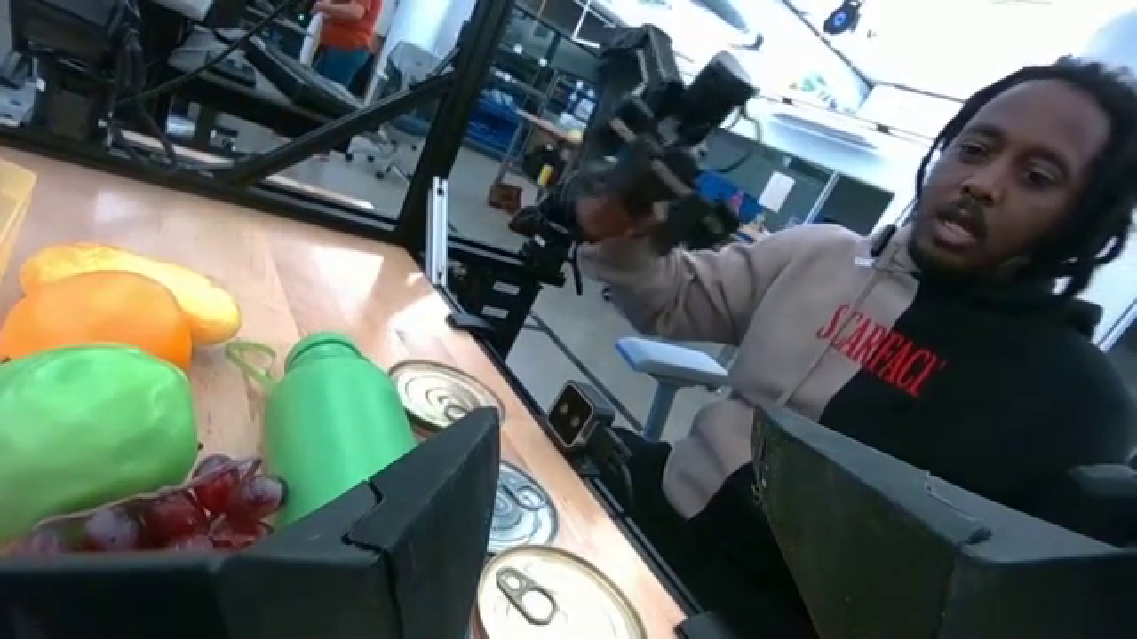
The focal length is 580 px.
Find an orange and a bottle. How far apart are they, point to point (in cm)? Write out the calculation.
Orange: pixel (100, 307), depth: about 28.2 cm
Bottle: pixel (338, 425), depth: about 27.5 cm
Difference in the image plane: about 13.4 cm
Depth difference = 28.2 - 27.5 = 0.7 cm
Straight-line distance = sqrt(difference in the image plane^2 + depth difference^2) = sqrt(13.4^2 + 0.7^2) = 13.4 cm
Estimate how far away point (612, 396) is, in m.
2.637
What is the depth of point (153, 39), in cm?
86.6
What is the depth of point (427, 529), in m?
0.069
